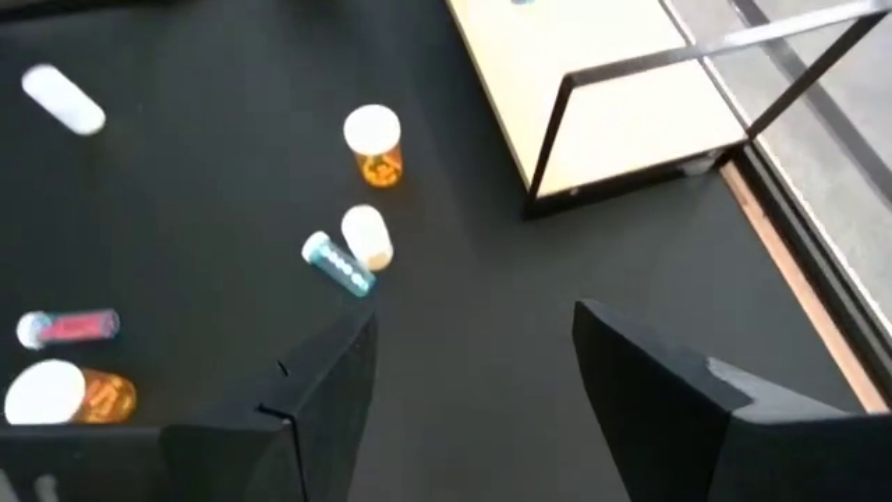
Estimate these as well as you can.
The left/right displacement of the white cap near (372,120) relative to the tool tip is 7.0 centimeters left.
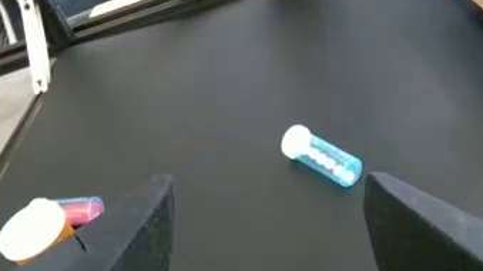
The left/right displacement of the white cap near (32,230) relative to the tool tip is 15.2 centimeters left.
